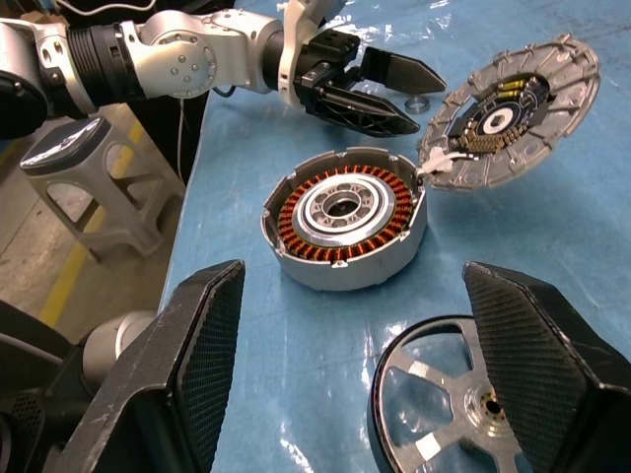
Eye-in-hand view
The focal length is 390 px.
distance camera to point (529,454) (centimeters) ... 7
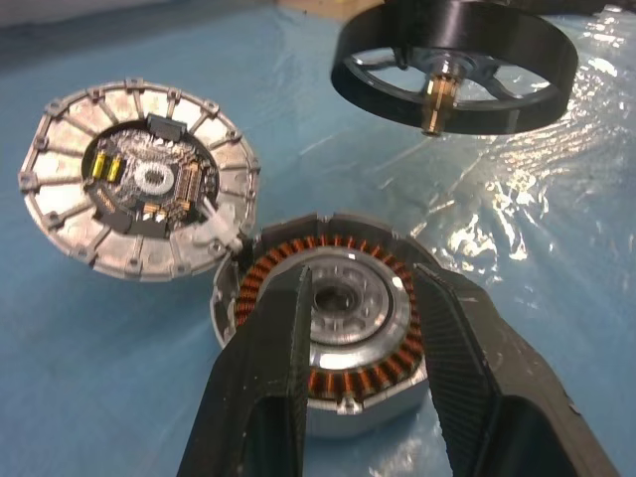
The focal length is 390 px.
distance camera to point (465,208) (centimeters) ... 25
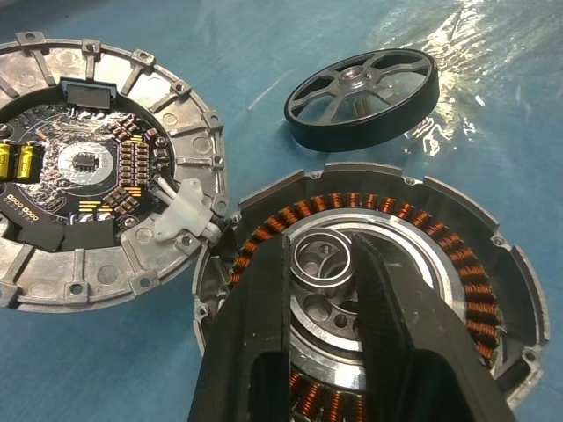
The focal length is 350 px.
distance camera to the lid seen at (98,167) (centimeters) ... 11
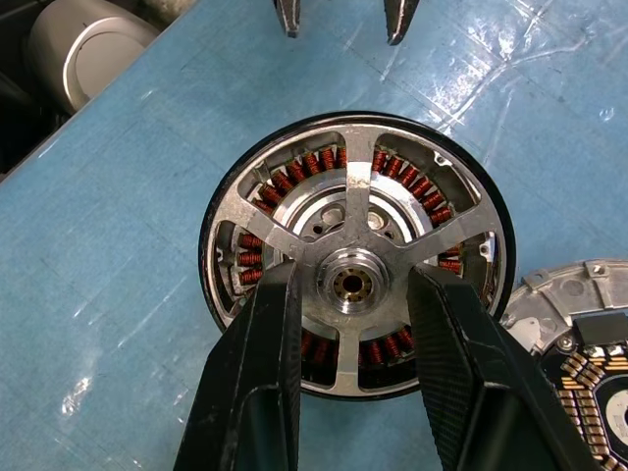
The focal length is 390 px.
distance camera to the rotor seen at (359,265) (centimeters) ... 10
